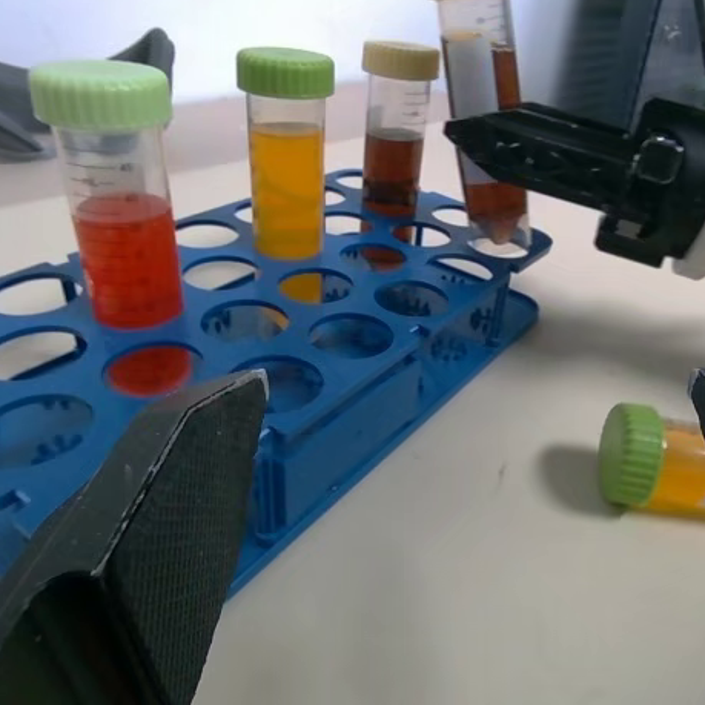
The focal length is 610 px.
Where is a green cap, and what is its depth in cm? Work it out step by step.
Pixel: (268, 71)
Edge pixels: (237, 73), (334, 73)
Span in the image = 334 - 237 = 97 px
Real span ~ 3.3 cm
Distance = focal length * real span / span in the image = 610 * 3.3 / 97 = 20.8 cm
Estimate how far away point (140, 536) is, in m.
0.060
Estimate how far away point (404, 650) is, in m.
0.158
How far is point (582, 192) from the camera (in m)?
0.227
